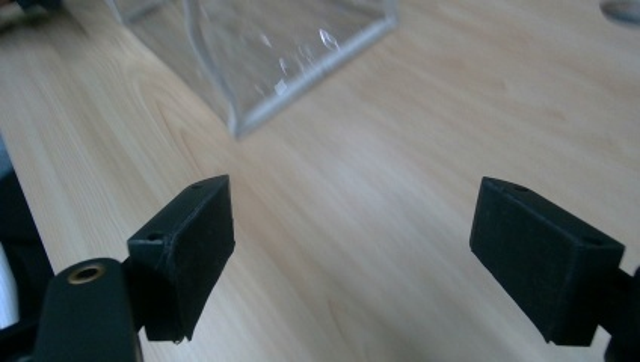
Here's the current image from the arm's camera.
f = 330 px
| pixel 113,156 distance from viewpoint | 271 millimetres |
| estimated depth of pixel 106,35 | 374 millimetres |
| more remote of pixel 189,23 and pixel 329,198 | pixel 189,23 |
